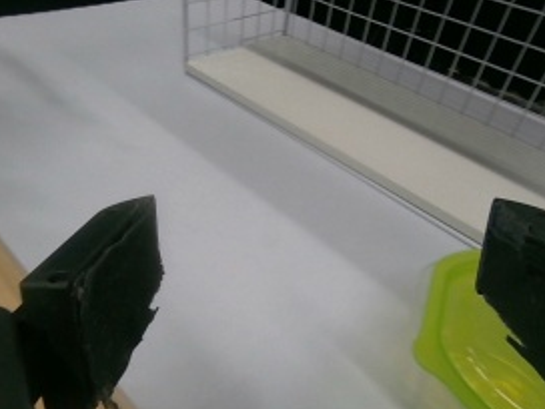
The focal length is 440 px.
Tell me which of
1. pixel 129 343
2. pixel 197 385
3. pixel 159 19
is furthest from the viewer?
pixel 159 19

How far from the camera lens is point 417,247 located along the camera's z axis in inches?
11.70

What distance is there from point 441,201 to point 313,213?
0.095 metres

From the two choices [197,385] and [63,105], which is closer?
[197,385]

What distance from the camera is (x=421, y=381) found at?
0.221 meters

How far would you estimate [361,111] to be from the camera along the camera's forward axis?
0.409 metres

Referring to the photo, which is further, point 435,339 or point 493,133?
point 493,133

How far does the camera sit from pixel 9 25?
49.7cm

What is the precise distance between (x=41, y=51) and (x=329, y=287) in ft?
1.303

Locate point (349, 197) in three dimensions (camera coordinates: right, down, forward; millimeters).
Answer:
(59, -5, 331)

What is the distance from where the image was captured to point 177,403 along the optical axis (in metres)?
0.199

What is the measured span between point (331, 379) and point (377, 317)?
0.050m

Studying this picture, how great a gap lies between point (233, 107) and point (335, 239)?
7.27 inches

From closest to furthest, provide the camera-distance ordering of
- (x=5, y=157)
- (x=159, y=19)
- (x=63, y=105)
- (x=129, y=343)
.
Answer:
1. (x=129, y=343)
2. (x=5, y=157)
3. (x=63, y=105)
4. (x=159, y=19)

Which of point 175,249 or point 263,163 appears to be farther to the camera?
point 263,163

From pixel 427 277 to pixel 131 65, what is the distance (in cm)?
36.0

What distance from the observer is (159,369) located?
0.210 metres

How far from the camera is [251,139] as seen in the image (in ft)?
1.232

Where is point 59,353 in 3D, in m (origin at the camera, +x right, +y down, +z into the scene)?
(-0.032, 0.022, 0.065)

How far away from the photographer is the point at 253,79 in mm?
435

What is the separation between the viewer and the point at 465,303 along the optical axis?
18.8 cm

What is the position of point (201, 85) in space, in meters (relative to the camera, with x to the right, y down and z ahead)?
(-0.071, -0.120, 0.438)

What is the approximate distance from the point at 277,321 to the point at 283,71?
0.301 m
